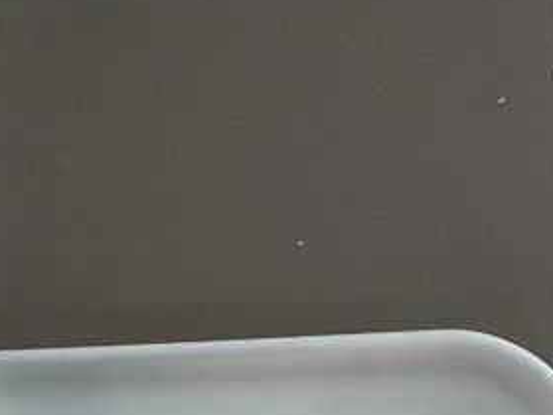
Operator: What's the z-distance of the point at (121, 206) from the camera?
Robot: 24.4 cm.
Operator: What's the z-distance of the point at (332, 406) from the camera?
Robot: 22.7 cm.
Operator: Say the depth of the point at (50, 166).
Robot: 24.9 cm.
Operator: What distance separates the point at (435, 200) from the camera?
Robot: 22.7 cm.
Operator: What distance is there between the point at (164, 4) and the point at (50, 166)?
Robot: 5.3 cm.
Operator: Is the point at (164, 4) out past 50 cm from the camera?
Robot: Nope.
